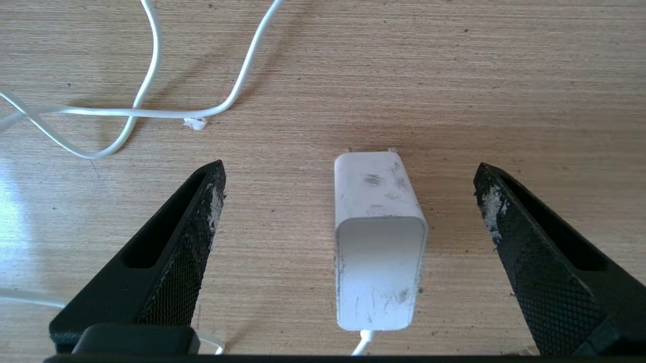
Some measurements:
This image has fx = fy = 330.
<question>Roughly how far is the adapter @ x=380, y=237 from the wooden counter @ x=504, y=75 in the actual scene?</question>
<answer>About 9.9 cm, straight-line.</answer>
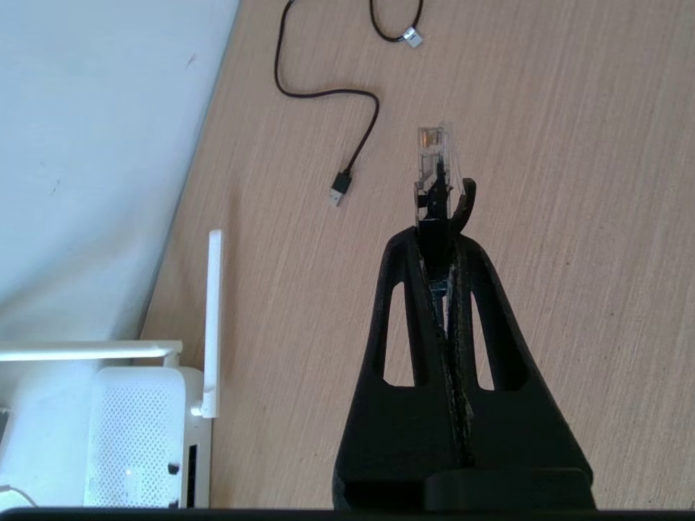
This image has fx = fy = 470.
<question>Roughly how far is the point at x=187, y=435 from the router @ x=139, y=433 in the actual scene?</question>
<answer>About 5.5 cm, straight-line.</answer>
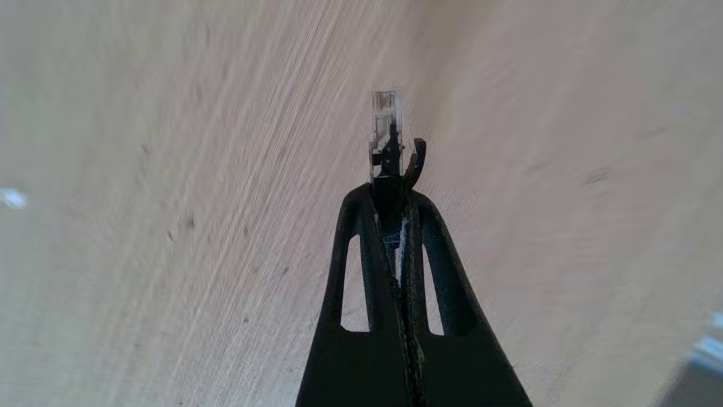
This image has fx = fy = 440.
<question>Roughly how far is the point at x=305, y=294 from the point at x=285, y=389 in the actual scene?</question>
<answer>About 3.9 cm, straight-line.</answer>
